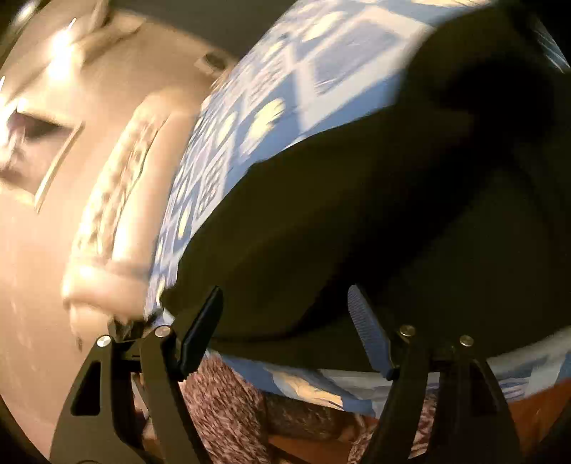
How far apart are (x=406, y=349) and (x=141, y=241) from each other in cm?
117.1

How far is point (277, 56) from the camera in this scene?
47.8 centimetres

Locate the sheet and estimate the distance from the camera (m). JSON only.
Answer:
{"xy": [250, 107], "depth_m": 0.469}

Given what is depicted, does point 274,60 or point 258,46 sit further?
point 258,46

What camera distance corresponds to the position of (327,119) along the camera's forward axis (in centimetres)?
21.5

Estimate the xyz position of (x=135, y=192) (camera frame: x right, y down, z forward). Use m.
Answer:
(-0.844, -0.229, 1.014)

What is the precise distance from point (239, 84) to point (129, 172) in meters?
0.855

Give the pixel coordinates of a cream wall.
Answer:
(43, 221)

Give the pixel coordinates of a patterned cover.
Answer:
[302,385]

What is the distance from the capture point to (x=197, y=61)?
1746 mm

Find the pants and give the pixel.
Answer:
(375, 214)

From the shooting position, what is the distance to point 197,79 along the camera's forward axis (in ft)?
5.841

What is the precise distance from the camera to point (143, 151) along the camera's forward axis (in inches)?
44.36

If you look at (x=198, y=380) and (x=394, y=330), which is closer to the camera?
(x=394, y=330)

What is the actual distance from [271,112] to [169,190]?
1018mm

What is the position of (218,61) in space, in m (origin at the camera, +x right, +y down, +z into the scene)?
(-0.759, -1.974, 1.856)

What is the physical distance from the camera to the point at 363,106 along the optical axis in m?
0.174

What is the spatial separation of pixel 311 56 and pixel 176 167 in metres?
1.151

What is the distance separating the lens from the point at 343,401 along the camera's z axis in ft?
0.615

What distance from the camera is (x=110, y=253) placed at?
828 millimetres

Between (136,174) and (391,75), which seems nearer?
(391,75)
